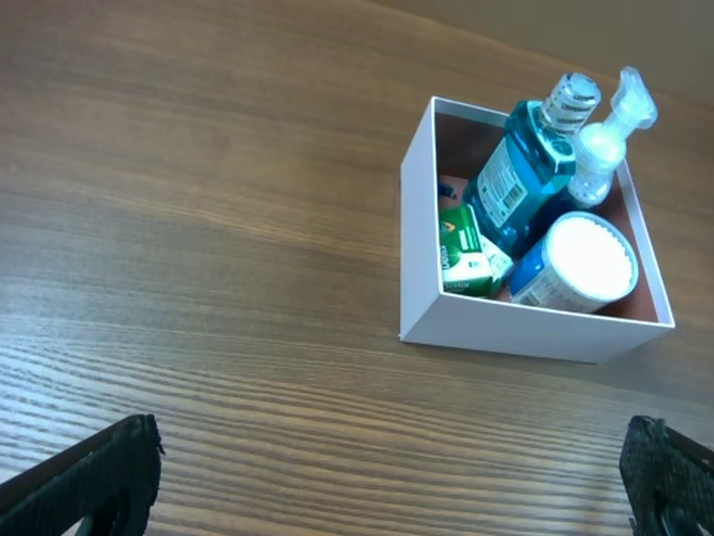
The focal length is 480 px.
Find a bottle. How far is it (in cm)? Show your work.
Position in the image: (527, 173)
Edges: (486, 237), (583, 75)
Span in pixels = √((583 − 486)² + (237 − 75)²) = 189 px
Actual span ≈ 15.6 cm
Distance = focal length × actual span / span in pixels = 480 × 15.6 / 189 = 39.6 cm
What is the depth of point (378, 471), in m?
0.341
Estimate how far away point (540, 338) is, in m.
0.379
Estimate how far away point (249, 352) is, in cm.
35.6
